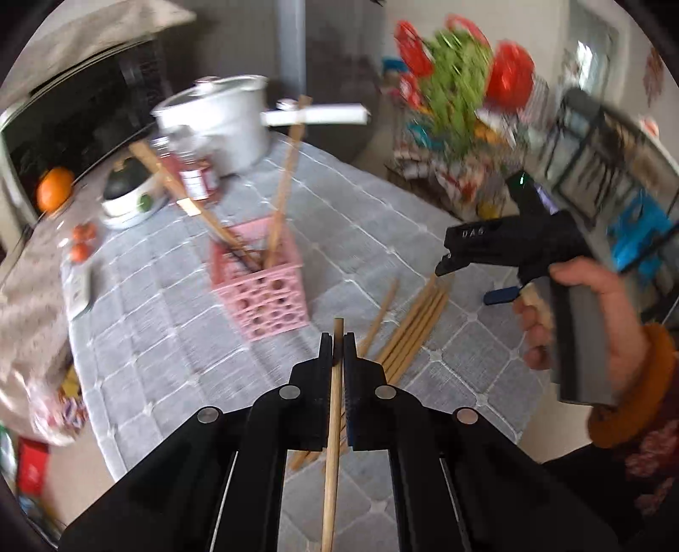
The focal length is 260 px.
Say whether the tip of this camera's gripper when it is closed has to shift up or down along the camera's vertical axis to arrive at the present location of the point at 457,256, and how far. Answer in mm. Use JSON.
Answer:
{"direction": "up", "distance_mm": 54}

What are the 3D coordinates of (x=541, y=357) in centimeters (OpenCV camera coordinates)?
(15.1, 5.9, 14.5)

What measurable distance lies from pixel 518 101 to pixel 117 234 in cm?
85.3

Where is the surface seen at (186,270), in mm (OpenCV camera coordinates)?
(-212, -10, 319)

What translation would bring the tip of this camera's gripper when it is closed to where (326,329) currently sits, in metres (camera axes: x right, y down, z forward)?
(-0.013, 0.020, 0.144)

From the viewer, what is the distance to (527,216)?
0.513ft

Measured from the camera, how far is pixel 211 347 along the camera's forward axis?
0.839 ft

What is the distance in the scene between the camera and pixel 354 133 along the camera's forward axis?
0.97 m

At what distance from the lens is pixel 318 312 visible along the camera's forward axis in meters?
0.29

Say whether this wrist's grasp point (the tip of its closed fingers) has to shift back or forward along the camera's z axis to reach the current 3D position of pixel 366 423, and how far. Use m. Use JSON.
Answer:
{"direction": "back", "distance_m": 0.062}

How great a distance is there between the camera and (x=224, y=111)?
0.35 metres

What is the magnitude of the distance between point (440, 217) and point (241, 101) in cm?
39.1

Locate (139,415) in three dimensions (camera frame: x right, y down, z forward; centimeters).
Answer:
(-22.0, 15.3, 19.4)

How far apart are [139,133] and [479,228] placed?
0.73 m

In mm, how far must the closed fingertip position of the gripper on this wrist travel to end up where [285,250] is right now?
123

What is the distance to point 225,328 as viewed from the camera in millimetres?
271

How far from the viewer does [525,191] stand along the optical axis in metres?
0.18

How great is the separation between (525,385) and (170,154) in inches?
22.84

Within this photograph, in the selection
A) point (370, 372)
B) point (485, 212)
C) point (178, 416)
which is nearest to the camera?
point (370, 372)

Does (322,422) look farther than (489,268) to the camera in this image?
No

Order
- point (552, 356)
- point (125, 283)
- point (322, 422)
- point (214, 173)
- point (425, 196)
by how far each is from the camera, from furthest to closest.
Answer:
1. point (425, 196)
2. point (214, 173)
3. point (125, 283)
4. point (552, 356)
5. point (322, 422)

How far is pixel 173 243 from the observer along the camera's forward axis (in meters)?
0.35

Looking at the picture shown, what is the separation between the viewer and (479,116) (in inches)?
16.08

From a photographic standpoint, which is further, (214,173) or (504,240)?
(214,173)

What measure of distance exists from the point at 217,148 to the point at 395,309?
40.0cm

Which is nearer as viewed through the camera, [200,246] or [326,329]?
[326,329]

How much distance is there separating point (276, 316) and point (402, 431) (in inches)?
7.82
